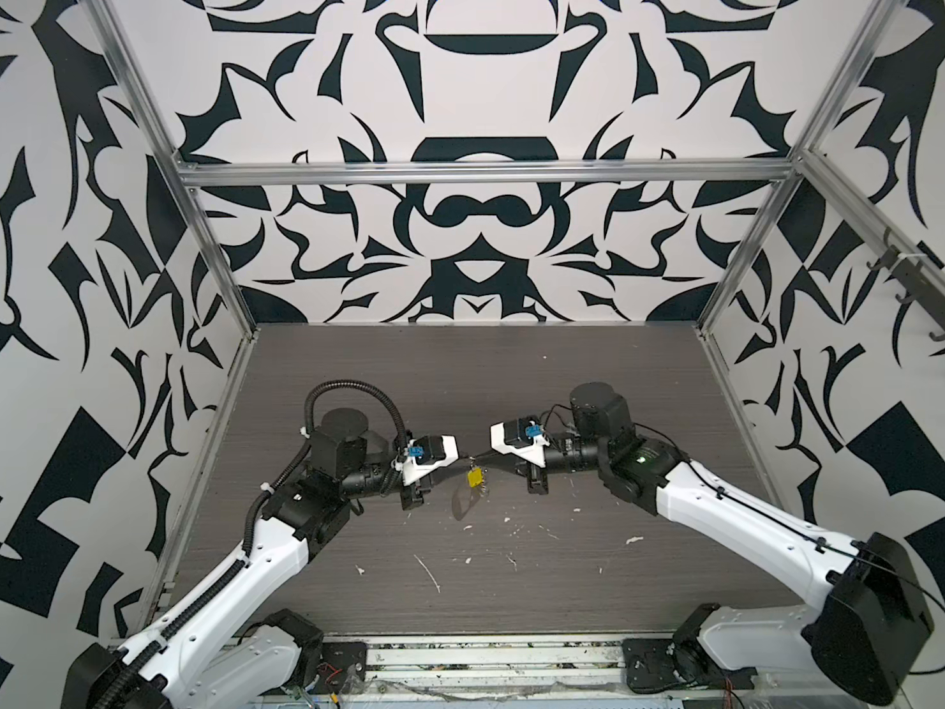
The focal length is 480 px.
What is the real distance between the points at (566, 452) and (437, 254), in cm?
63.6
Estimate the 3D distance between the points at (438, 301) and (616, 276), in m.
0.442
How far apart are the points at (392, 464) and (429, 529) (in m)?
0.315
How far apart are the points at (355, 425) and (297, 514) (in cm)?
12.0
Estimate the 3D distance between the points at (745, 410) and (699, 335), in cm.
22.3
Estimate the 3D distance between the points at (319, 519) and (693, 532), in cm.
42.7
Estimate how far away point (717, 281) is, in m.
1.171
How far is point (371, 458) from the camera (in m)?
0.633
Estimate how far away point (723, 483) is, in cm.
53.5
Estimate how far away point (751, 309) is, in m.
1.103
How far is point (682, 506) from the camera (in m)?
0.544
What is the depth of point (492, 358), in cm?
121.0
